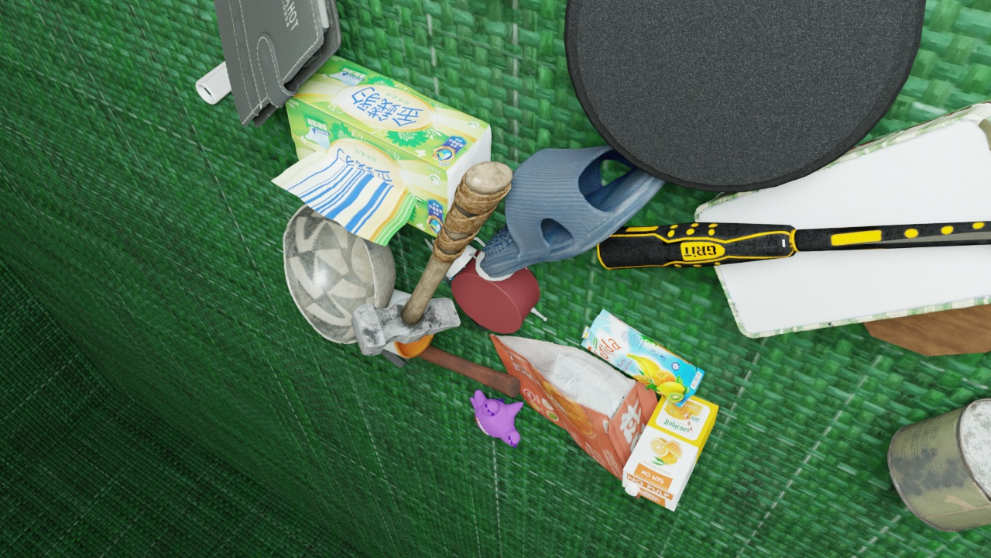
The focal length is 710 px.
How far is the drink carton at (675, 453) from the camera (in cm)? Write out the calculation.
Edges: (694, 395), (646, 499)
Real span parallel to the image plane: about 12.1 cm
Span in pixels = sqrt((694 - 646)^2 + (499 - 395)^2) = 115 px
Distance = focal length * real span / span in pixels = 710 * 12.1 / 115 = 74.7 cm
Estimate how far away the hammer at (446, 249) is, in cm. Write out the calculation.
Edges: (512, 170), (365, 355)
Real span parallel to the image plane: about 22.3 cm
Span in pixels = sqrt((512 - 365)^2 + (355 - 170)^2) = 236 px
Distance = focal length * real span / span in pixels = 710 * 22.3 / 236 = 67.1 cm
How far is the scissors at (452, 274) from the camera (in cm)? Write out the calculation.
Edges: (426, 240), (464, 311)
Real span parallel to the image plane: about 9.8 cm
Span in pixels = sqrt((464 - 426)^2 + (311 - 240)^2) = 81 px
Distance = focal length * real span / span in pixels = 710 * 9.8 / 81 = 85.9 cm
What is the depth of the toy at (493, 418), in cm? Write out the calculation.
Edges: (470, 397), (519, 411)
Real span parallel to the image plane: about 7.4 cm
Span in pixels = sqrt((519 - 470)^2 + (411 - 397)^2) = 51 px
Distance = focal length * real span / span in pixels = 710 * 7.4 / 51 = 103.0 cm
